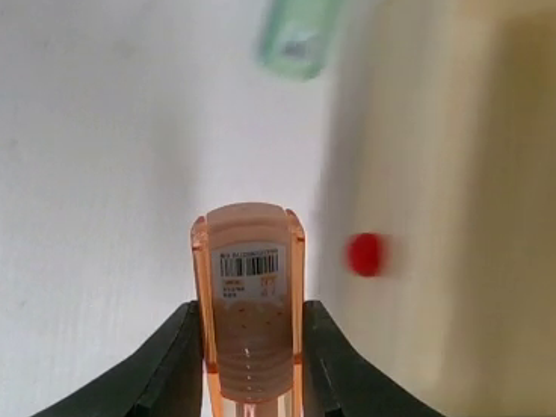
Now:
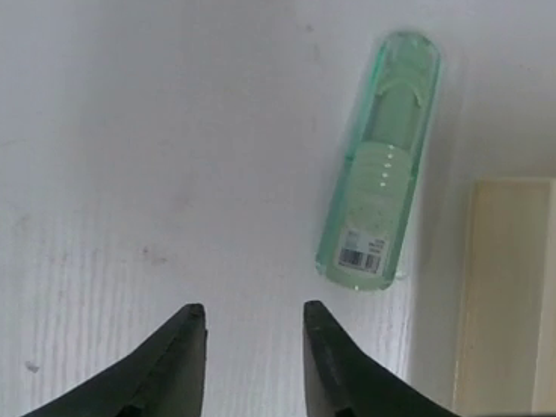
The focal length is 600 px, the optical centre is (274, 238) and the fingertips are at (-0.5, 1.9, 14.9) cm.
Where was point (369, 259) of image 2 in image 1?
[302, 49]
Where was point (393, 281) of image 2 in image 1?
[321, 72]
